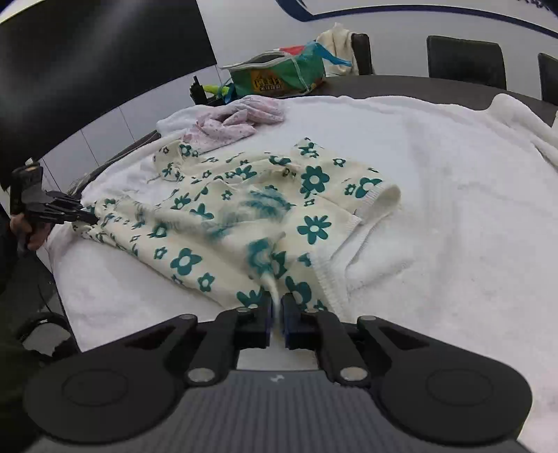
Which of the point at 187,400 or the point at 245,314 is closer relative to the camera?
the point at 187,400

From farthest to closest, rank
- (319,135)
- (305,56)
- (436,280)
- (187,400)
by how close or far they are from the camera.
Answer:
(305,56)
(319,135)
(436,280)
(187,400)

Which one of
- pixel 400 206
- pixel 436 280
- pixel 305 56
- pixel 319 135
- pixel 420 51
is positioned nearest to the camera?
pixel 436 280

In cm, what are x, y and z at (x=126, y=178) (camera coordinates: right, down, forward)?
(-37.1, -13.9, 53.5)

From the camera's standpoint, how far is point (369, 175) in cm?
22.7

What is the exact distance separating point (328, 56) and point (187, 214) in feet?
2.430

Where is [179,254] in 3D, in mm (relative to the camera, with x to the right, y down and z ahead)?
(-90, 16, 219)

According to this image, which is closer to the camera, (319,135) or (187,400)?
(187,400)

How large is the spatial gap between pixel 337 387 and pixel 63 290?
1.273ft

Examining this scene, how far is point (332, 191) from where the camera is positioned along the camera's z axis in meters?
0.241

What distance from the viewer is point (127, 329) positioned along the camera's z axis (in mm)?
192

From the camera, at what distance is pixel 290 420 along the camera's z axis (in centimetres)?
4.2

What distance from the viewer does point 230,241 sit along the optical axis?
0.612 ft

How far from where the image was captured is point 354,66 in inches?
57.70

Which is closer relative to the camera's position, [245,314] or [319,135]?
[245,314]

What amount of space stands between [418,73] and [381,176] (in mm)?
2345

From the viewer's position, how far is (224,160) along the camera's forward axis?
0.387 meters

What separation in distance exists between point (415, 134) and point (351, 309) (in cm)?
31.8

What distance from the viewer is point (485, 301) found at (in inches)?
5.04

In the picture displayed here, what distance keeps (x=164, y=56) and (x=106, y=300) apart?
100.65 inches

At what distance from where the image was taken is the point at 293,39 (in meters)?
2.118

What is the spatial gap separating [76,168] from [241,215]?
2216 mm

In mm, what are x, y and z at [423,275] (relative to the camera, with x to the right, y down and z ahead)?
(101, 28, 162)
